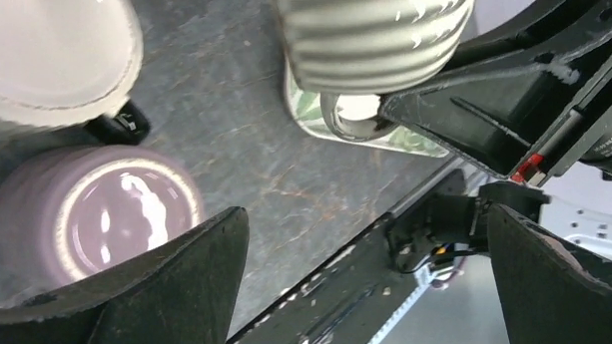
Distance from the fingertips to the leaf-print tray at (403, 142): 15.7 inches.
Right now, the mug at (42, 43) is 6.2 inches from the gripper tips.
